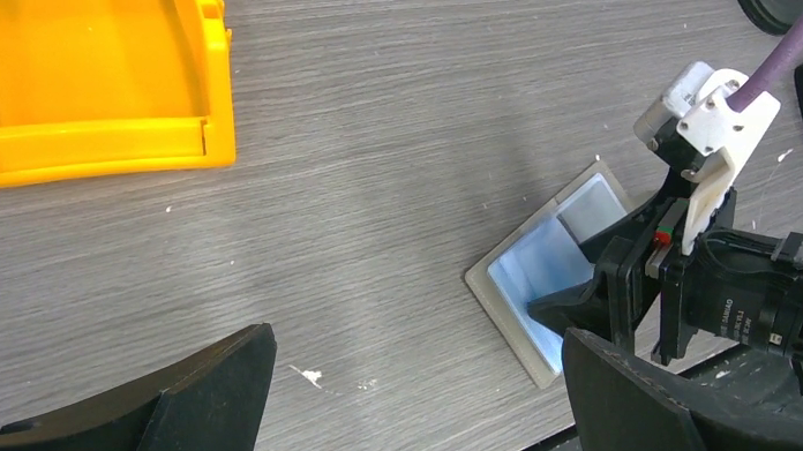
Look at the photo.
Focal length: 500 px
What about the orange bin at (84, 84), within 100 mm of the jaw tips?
no
